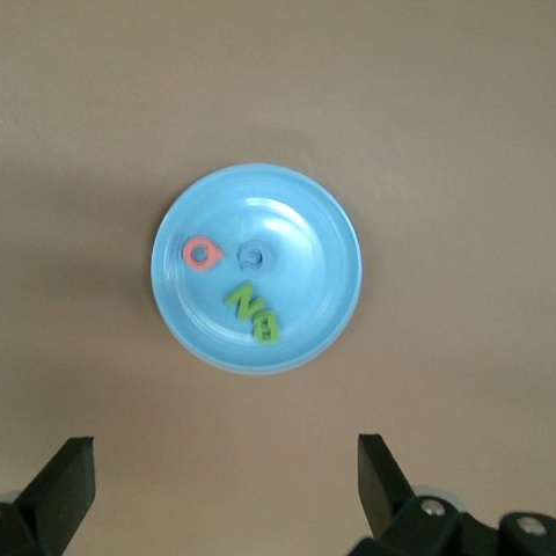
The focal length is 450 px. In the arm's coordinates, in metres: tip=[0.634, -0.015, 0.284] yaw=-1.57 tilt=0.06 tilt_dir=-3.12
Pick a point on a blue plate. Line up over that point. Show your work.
Blue plate: at (258, 269)
Going straight down, the gripper lands at: (240, 290)
Gap right in the picture ≈ 0.018 m
Gap up in the picture ≈ 0.021 m
Picture right, in the arm's axes = (cos(yaw), sin(yaw)) = (cos(-1.57), sin(-1.57)) = (0.001, -1.000)
Picture up, in the arm's axes = (-sin(yaw), cos(yaw)) = (1.000, 0.001)
Move = gap right * picture right + gap up * picture up = 0.018 * (0.001, -1.000) + 0.021 * (1.000, 0.001) = (0.021, -0.018) m
Goal = tip + move = (0.634, -0.015) + (0.021, -0.018) = (0.655, -0.033) m
Length of the move = sqrt(0.021^2 + (-0.018)^2) = 0.028 m
Lined up before moving (within 0.02 m)? 0.028 >= 0.02, so no
